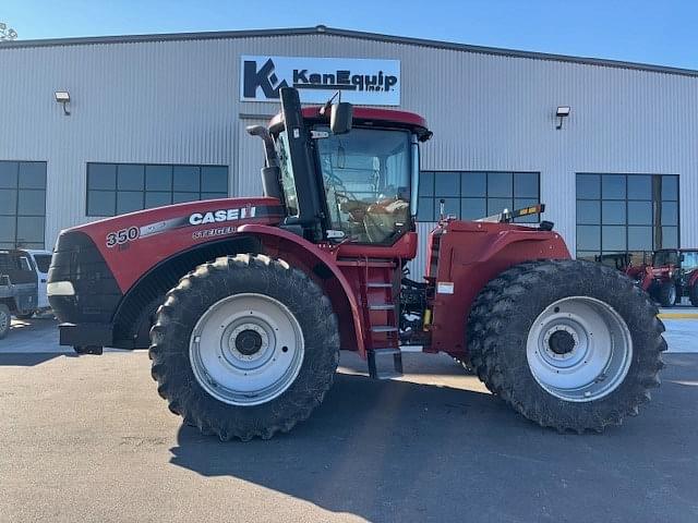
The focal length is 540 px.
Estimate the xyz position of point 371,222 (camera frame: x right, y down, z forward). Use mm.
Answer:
(228, -395, 5473)

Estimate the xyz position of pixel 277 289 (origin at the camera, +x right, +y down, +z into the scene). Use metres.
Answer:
(-0.60, 0.23, 4.53)

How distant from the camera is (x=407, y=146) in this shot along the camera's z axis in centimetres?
550

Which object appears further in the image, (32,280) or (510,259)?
(32,280)

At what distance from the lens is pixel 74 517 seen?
3.22 m

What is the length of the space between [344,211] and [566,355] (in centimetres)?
258

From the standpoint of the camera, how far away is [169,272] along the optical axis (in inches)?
207

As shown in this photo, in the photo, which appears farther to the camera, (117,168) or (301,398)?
(117,168)

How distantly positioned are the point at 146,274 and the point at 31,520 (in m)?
2.33

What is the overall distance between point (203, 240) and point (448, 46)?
1668 centimetres

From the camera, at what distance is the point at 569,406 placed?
4.77 m

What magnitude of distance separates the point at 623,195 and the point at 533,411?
1849 cm

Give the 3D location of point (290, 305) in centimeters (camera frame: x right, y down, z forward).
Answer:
(-49, 37, 454)

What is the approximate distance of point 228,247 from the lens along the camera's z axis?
529cm

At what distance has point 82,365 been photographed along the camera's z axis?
313 inches

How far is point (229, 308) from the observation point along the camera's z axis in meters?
4.75

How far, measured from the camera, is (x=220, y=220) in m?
5.07

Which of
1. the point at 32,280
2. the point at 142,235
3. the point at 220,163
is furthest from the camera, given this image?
the point at 220,163

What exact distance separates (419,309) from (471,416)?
1233 millimetres

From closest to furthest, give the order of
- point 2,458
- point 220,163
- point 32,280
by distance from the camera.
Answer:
point 2,458, point 32,280, point 220,163

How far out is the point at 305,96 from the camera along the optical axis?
60.0 ft

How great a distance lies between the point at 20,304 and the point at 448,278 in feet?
34.6
